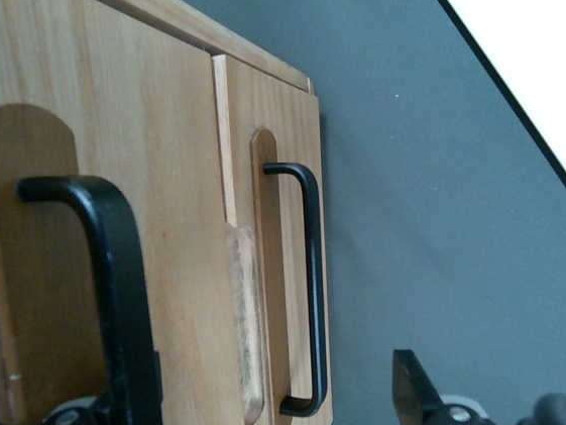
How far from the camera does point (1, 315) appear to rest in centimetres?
10.9

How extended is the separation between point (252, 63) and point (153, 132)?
11.0cm

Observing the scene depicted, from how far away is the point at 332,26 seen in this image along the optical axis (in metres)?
0.346

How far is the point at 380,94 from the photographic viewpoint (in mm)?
337

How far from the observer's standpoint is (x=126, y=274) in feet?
0.358

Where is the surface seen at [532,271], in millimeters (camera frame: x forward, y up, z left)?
(305, -48, -203)

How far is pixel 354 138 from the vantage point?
35.2 cm

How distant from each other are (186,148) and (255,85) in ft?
0.257

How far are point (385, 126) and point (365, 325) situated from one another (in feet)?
0.618

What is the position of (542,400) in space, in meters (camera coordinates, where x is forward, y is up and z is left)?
(0.095, -0.048, -0.066)

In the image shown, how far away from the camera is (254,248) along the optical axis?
24.1 cm

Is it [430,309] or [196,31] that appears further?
[430,309]

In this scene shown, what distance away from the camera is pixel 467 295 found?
329 millimetres

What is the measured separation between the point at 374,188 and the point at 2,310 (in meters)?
0.294

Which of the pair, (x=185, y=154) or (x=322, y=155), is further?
(x=322, y=155)

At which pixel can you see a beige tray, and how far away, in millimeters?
(556,72), 279 millimeters

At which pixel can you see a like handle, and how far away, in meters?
[317,284], 0.242 meters

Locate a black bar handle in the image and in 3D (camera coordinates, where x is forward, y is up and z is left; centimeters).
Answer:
(112, 263), at (10.5, -1.4, 4.6)

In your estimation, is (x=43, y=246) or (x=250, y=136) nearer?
(x=43, y=246)

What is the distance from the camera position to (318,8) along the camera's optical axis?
349 mm
